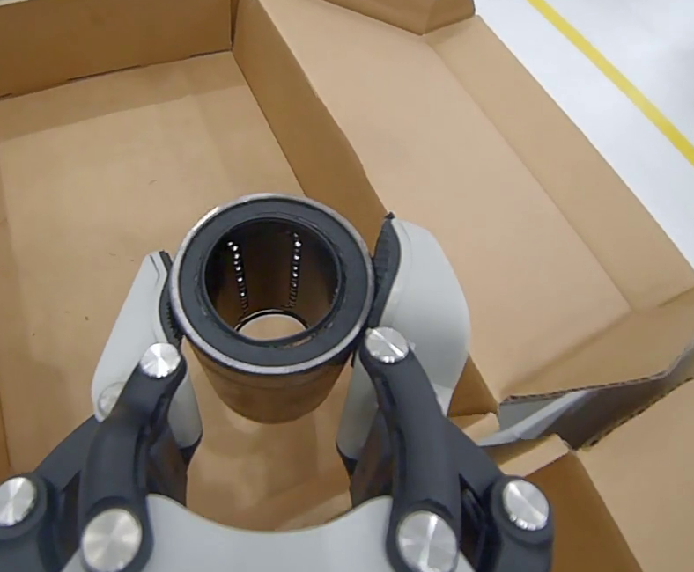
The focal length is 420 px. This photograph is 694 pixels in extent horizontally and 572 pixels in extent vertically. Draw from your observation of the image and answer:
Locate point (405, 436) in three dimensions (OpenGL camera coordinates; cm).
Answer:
(1.0, -2.6, -7.7)

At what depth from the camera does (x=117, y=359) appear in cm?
8.9

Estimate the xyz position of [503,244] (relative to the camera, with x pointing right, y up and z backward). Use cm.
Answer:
(9.1, 2.5, -25.9)

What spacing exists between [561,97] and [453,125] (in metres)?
1.33

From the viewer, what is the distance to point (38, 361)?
0.20 metres

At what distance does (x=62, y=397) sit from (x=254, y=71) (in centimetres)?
24.5

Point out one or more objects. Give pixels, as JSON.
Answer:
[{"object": "bearing", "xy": [267, 387]}]

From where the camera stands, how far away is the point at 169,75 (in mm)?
292

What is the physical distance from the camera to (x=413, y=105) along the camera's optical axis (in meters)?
0.29

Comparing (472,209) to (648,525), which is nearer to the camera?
(648,525)

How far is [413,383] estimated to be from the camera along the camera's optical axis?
8.5cm

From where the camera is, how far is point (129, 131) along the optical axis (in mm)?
267

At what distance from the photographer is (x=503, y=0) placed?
1571mm

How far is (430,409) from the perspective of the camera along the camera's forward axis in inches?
3.21

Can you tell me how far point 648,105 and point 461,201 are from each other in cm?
170.9

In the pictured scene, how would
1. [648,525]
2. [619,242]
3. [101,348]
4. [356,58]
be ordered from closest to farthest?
[648,525] → [101,348] → [356,58] → [619,242]

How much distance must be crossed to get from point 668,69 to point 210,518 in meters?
2.20

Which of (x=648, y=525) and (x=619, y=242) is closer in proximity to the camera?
(x=648, y=525)
